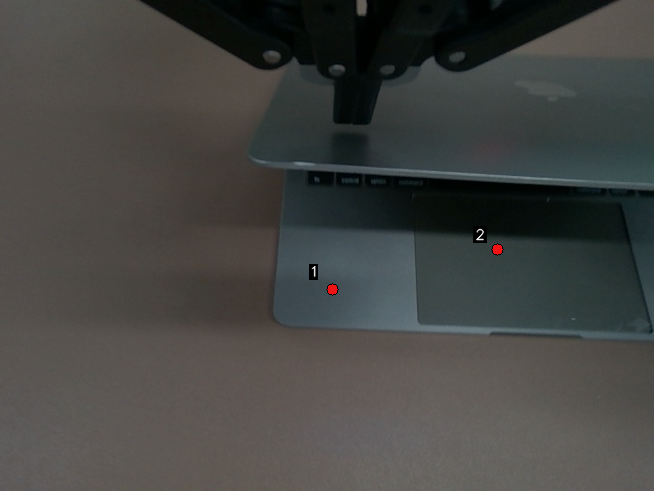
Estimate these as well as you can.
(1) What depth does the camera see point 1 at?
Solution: ~0.236 m
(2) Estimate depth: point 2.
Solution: ~0.244 m
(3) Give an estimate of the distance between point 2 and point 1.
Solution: ~0.105 m
